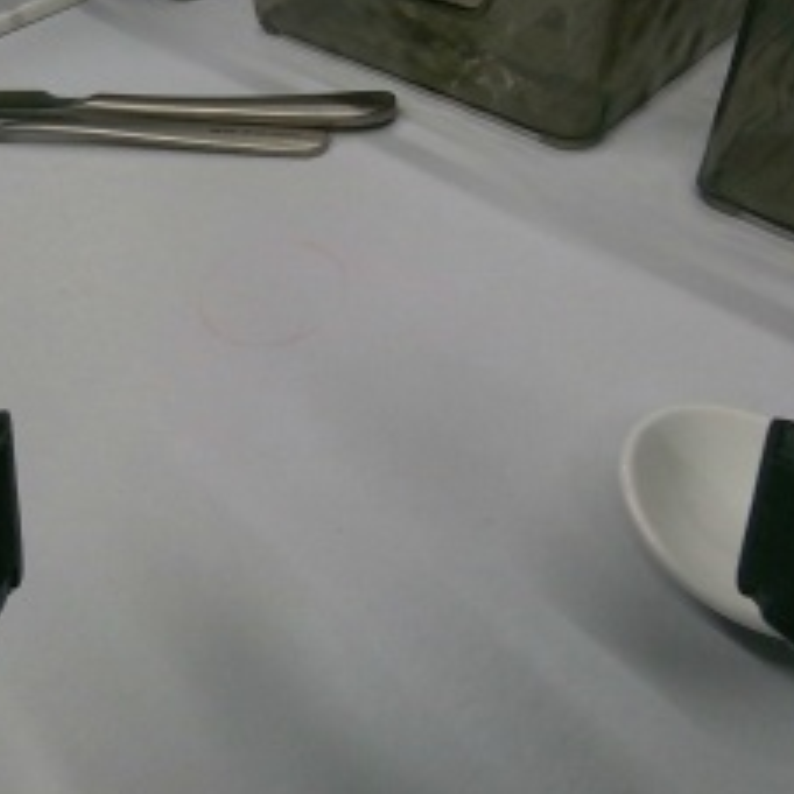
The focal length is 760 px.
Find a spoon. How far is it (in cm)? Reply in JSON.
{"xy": [694, 501], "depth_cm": 13.6}
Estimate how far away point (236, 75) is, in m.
0.274
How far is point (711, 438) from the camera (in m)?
0.137
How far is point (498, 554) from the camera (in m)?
0.142
